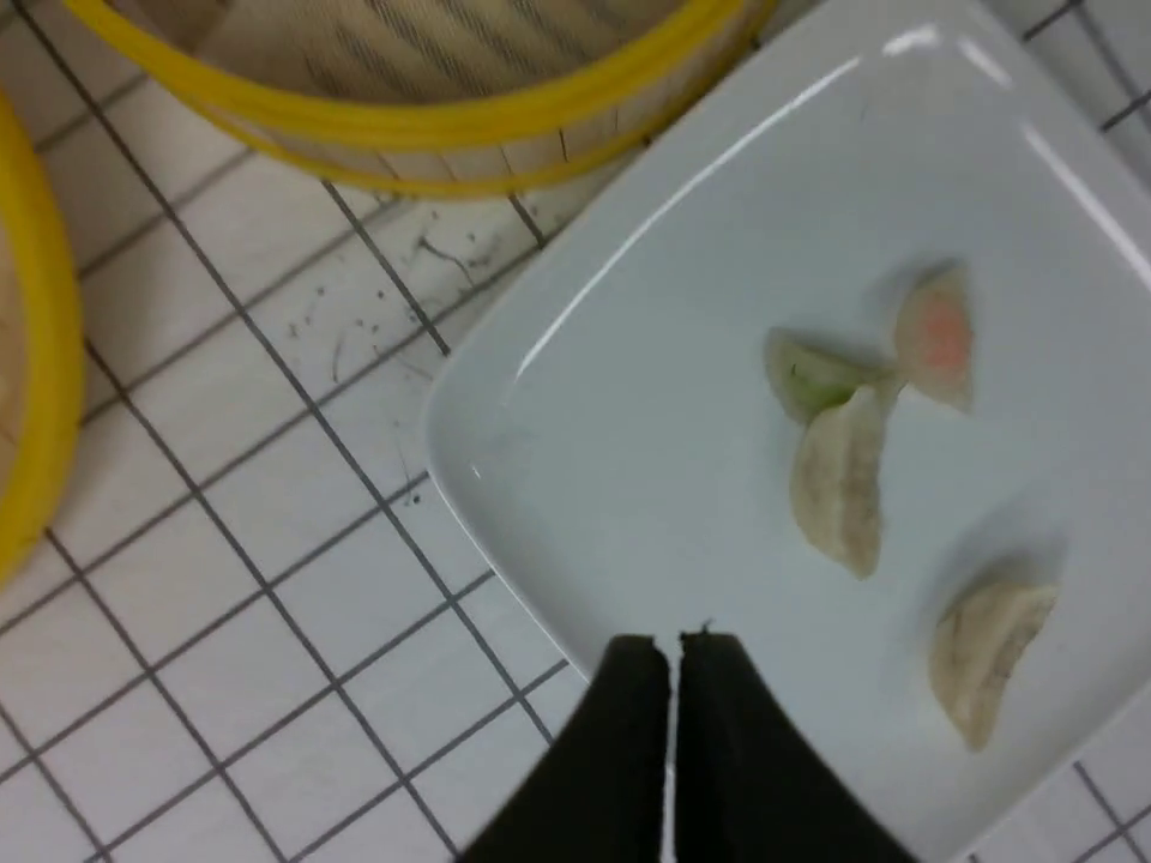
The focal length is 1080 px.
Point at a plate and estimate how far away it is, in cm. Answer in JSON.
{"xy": [890, 154], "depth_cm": 35.8}
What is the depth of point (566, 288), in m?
0.349
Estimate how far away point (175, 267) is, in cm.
35.9
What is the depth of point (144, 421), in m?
0.362
